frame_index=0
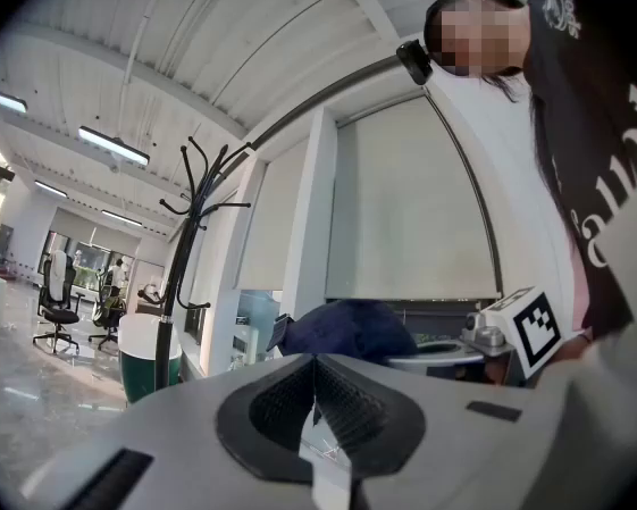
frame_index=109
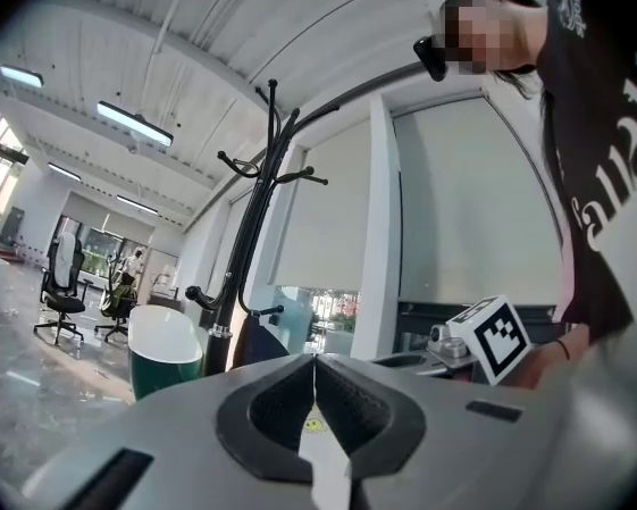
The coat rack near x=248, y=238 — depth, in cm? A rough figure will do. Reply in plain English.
37 cm.
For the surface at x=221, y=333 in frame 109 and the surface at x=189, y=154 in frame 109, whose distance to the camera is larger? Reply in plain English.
The surface at x=189, y=154 in frame 109 is the more distant one.
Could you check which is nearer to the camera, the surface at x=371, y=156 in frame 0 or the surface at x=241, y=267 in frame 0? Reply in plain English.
Should be the surface at x=371, y=156 in frame 0.
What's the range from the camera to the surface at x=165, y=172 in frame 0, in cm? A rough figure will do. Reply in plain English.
Estimated at 218 cm.
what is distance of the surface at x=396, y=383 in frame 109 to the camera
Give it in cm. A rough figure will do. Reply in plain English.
About 6 cm from the camera.
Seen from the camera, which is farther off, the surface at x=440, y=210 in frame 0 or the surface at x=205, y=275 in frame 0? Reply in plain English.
The surface at x=205, y=275 in frame 0 is more distant.
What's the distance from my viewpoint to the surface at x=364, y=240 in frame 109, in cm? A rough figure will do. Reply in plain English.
It's 88 cm away.
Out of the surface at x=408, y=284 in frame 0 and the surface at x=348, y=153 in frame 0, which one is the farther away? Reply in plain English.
The surface at x=348, y=153 in frame 0 sits farther back.
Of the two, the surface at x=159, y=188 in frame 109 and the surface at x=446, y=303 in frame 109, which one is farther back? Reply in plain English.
The surface at x=159, y=188 in frame 109 lies farther out.
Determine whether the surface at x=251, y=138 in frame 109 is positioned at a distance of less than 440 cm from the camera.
Yes.
